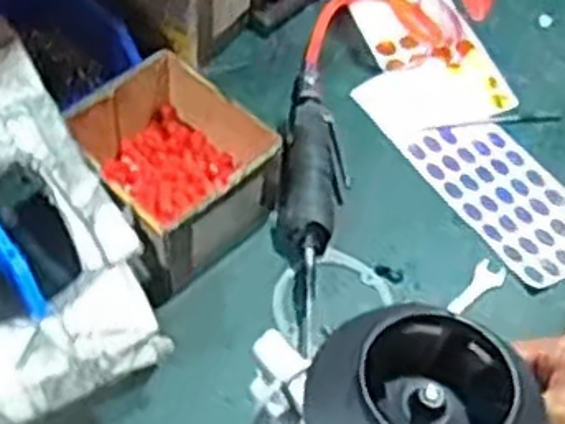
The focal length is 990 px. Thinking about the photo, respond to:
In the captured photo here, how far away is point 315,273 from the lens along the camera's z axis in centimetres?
85.5

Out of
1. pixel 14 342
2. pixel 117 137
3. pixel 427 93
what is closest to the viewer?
pixel 14 342

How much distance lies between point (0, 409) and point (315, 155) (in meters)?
0.357

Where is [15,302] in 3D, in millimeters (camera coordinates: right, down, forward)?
(-218, 74, 799)

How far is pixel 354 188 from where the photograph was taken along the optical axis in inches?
35.51

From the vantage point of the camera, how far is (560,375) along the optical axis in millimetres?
530

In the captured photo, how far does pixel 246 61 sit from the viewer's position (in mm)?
1010

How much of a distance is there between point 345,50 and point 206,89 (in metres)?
0.221

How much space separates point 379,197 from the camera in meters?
0.906

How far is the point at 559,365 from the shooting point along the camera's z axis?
0.538 m

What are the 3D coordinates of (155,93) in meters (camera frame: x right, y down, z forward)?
(-0.115, -0.108, 0.892)

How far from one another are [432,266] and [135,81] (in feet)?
1.016

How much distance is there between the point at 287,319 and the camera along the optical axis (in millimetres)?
847

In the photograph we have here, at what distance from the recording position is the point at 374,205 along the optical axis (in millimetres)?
899

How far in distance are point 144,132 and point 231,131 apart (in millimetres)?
97

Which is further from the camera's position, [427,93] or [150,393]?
[427,93]

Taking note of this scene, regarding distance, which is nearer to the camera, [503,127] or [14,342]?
[14,342]

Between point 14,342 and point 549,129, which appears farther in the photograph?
point 549,129

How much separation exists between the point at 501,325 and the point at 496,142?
189mm

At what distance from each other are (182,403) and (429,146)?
347 millimetres

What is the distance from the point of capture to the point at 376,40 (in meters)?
1.043

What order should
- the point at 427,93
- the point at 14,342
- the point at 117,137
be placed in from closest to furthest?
the point at 14,342, the point at 117,137, the point at 427,93

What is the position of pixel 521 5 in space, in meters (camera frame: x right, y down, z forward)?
(0.249, -0.216, 1.063)
